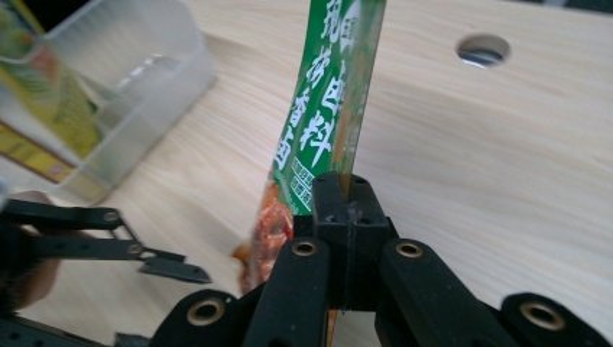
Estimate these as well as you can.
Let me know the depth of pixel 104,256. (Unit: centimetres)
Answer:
Estimated at 16.7 centimetres.
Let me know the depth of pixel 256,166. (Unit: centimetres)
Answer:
Estimated at 30.5 centimetres.
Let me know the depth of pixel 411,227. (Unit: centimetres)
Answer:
Estimated at 24.0 centimetres.
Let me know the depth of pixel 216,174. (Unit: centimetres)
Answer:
Estimated at 31.1 centimetres.
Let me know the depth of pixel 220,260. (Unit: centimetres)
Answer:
Estimated at 26.2 centimetres.
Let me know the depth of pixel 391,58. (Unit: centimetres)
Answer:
Estimated at 34.0 centimetres.
